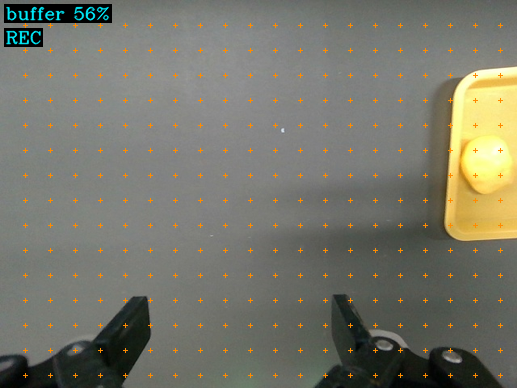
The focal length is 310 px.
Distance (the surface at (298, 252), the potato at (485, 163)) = 12.6 inches
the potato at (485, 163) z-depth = 18.0 inches
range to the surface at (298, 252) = 21.9 inches
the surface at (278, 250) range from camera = 21.9 inches
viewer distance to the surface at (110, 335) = 4.6 inches
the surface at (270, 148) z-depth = 20.2 inches
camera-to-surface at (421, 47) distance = 18.4 inches
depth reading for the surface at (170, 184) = 21.0 inches
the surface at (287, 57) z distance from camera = 18.8 inches
